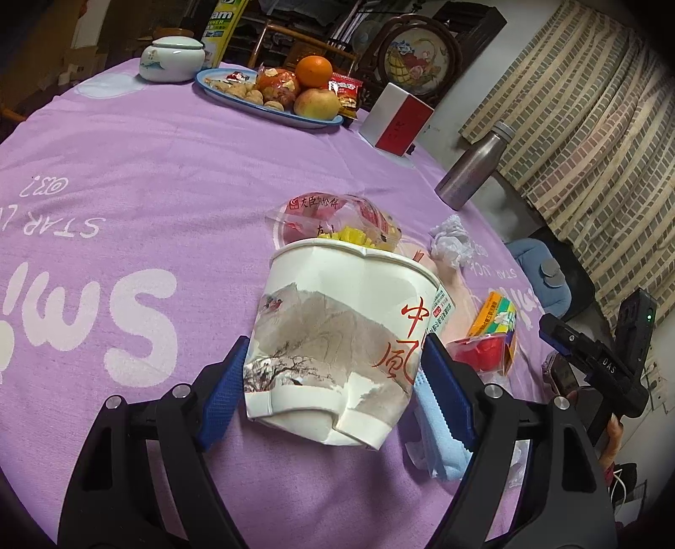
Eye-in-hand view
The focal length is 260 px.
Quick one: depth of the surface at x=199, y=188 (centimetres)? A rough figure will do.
19 centimetres
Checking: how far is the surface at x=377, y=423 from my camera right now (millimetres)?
85 millimetres
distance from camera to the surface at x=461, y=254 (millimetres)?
287 millimetres
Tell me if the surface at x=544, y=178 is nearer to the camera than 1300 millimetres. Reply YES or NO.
YES
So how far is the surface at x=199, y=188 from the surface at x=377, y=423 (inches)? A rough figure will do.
8 inches
